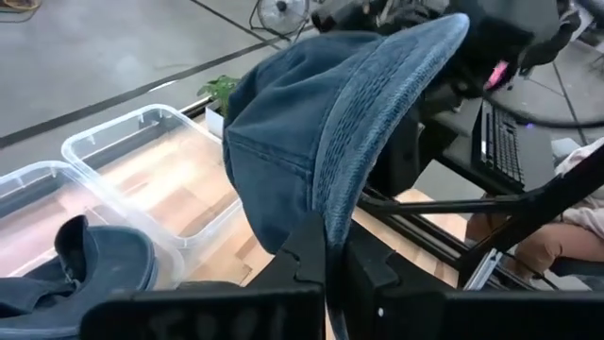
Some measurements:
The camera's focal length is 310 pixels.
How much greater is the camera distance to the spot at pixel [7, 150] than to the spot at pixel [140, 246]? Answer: 44 inches
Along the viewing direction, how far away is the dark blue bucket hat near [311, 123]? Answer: 5 inches
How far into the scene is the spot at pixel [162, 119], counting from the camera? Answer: 27 inches
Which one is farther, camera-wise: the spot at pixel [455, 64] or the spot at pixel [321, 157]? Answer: the spot at pixel [455, 64]
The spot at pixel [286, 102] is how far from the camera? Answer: 5 inches
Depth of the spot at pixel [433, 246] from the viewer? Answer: 27 inches
